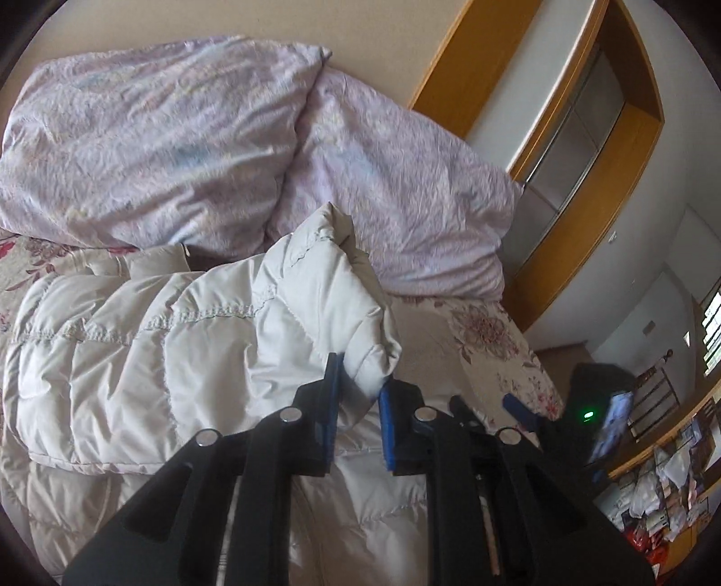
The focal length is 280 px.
The camera is separated from point 467,286 by 56.3 cm.
In camera coordinates, point 538,283 has a depth of 143.7 cm.
From the viewpoint of this photo, point 435,128 is 43.4 cm away.
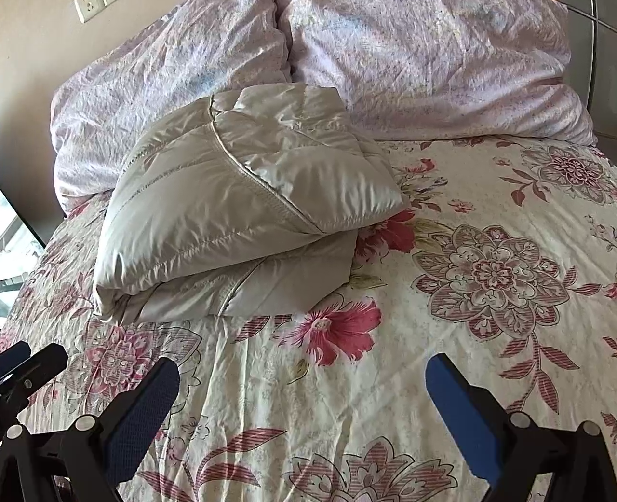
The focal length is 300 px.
The camera is separated from point 185,230 by 19.9 cm.
In camera coordinates, point 194,409 has a depth of 19.6 cm.
From the viewpoint of this photo, point 453,60 is 33.9 cm away.
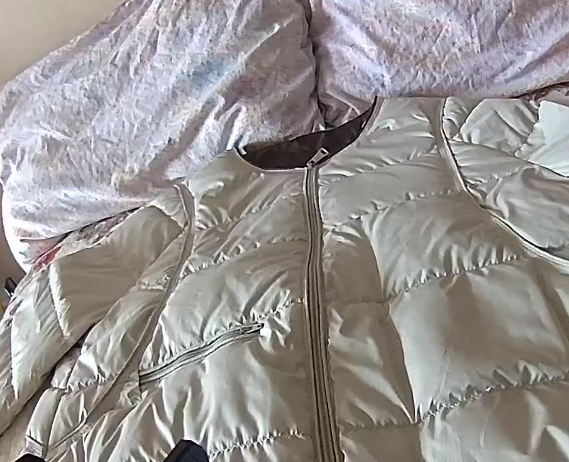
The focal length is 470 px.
The camera is separated from point 190,265 by 45.6 cm.
In camera coordinates, point 142,392 has a depth of 35.2 cm.
From the viewpoint of this photo, point 472,371 is 23.6 cm away.
